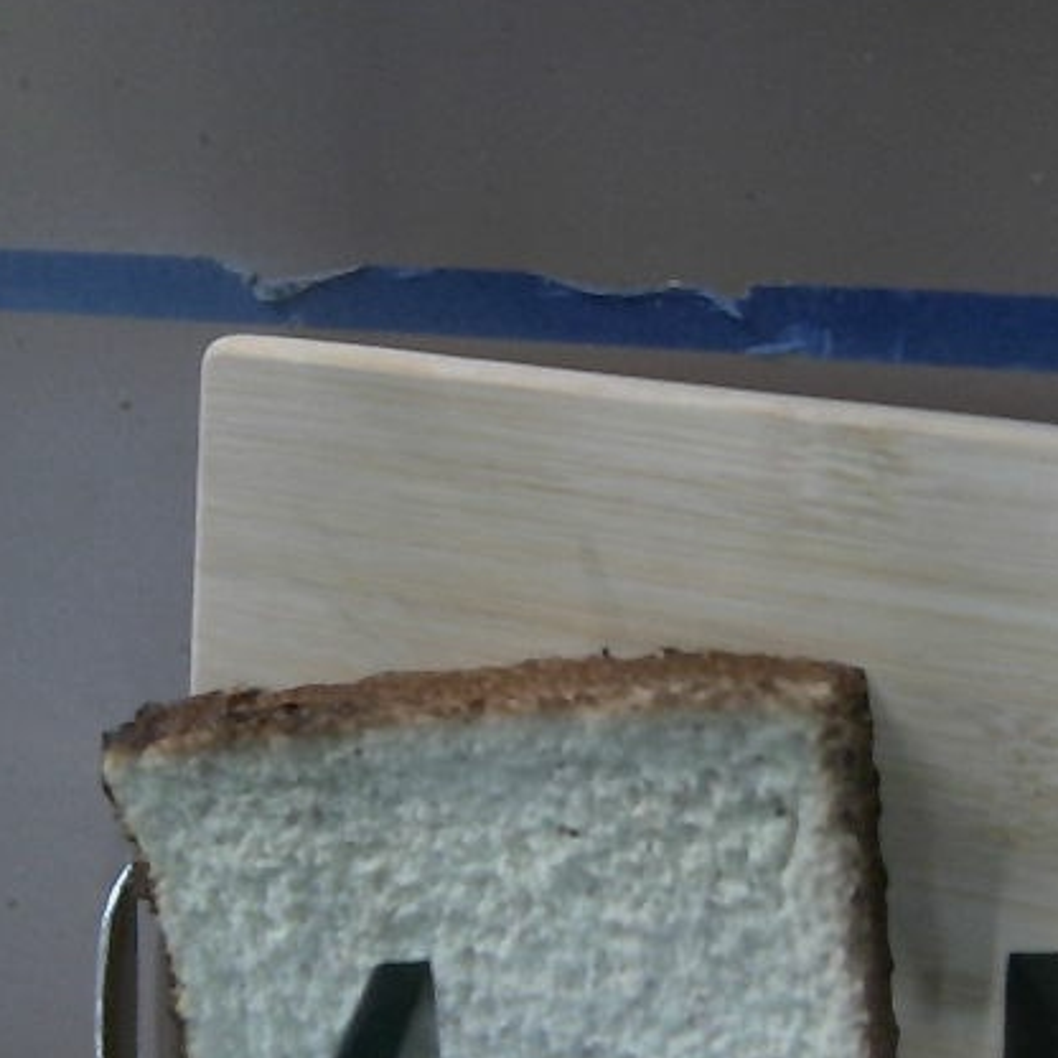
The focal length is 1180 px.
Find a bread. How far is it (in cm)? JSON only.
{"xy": [626, 858], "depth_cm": 15.5}
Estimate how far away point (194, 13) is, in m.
0.180
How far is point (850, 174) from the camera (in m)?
0.159
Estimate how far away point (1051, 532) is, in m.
0.149
